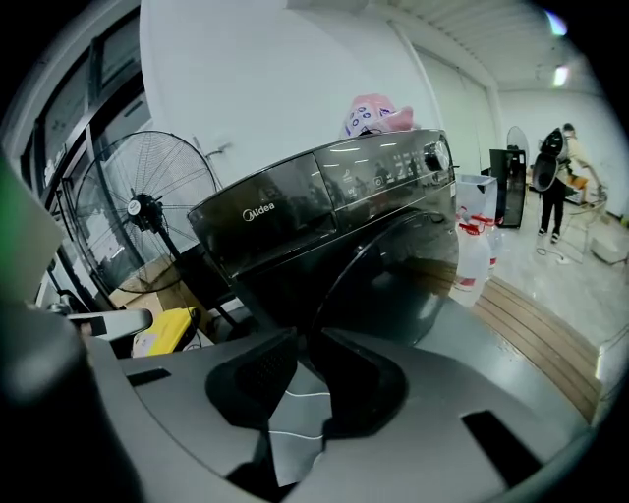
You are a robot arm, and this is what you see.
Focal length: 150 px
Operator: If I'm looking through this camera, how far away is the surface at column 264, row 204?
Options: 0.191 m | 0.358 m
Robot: 0.191 m
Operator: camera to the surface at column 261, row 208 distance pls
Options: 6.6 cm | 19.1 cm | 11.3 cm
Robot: 19.1 cm
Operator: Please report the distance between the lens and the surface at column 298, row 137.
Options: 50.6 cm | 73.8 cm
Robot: 73.8 cm
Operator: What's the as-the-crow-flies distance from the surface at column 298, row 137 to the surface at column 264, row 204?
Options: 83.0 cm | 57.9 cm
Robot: 83.0 cm
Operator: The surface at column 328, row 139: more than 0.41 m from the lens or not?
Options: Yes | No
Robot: Yes
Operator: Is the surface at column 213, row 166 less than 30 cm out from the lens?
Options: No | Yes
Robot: No
